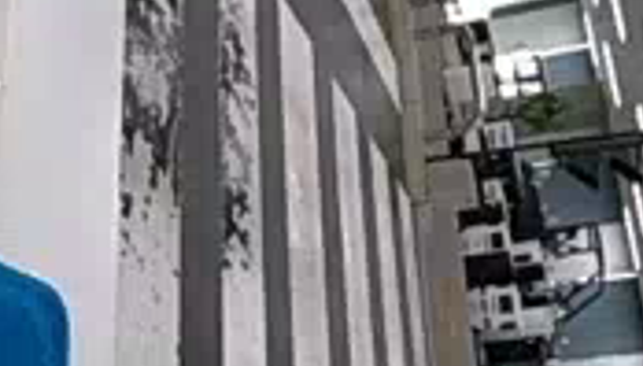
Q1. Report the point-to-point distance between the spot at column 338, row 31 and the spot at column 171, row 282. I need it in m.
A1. About 3.18 m.

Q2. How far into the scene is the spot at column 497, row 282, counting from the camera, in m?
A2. About 9.35 m.

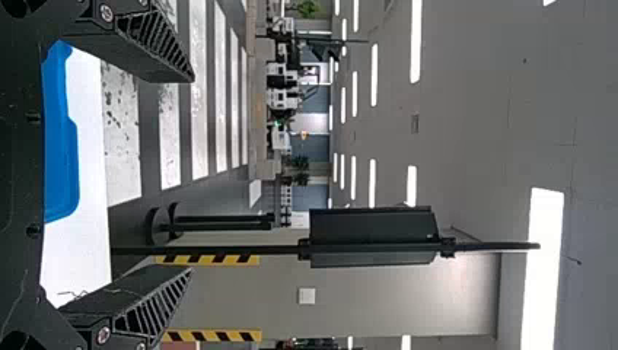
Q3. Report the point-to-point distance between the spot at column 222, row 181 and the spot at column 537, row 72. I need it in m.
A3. About 3.77 m.

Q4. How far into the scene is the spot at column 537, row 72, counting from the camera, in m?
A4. About 2.13 m.

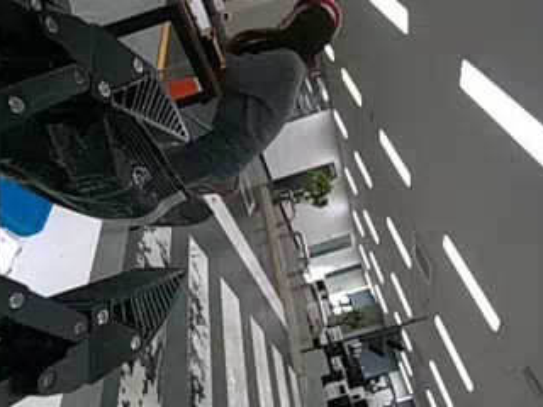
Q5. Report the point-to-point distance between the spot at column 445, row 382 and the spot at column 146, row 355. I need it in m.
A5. About 6.69 m.

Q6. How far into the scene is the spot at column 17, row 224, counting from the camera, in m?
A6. About 0.45 m.

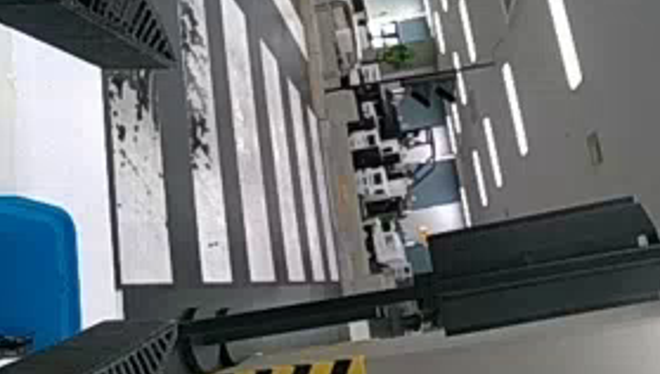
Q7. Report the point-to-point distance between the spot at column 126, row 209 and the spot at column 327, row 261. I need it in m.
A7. About 4.15 m.

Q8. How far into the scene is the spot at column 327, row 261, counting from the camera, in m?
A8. About 6.14 m.

